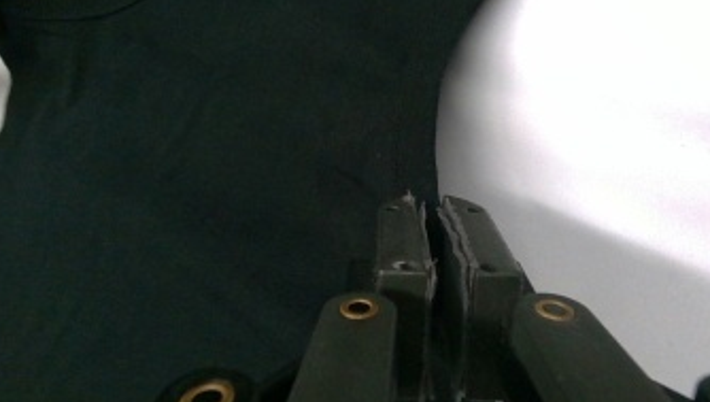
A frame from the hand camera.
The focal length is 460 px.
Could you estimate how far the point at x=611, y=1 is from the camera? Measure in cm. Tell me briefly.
Estimated at 16.9 cm.
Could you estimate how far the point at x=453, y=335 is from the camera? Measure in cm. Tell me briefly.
Estimated at 8.3 cm.
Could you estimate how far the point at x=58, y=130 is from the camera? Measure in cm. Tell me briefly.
Estimated at 28.5 cm.
